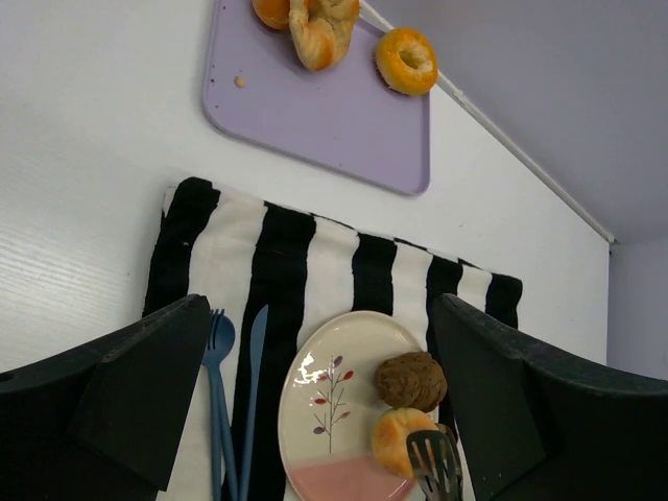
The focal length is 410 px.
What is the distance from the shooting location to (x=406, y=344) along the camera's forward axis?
0.475m

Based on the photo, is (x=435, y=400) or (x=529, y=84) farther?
(x=529, y=84)

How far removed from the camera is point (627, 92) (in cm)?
57.8

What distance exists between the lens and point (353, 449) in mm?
412

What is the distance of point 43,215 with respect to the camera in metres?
0.305

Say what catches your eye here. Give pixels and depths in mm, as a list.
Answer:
- darker roll (409,379): 389 mm

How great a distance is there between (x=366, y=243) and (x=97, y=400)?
15.36 inches

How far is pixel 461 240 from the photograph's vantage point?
22.87 inches

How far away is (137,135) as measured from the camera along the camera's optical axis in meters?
0.354

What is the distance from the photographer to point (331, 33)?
0.439 meters

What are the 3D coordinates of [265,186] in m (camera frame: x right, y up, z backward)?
(-0.073, 0.072, -0.418)

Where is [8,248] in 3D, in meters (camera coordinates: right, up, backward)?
(-0.235, 0.005, -0.290)

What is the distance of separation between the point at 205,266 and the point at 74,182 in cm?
12.1

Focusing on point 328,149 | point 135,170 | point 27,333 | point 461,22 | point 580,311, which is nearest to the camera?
point 27,333

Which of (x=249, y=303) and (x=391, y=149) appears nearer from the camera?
(x=249, y=303)

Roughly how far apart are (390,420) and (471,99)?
0.514 metres

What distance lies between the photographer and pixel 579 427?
63mm

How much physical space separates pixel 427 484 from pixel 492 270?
0.332 metres
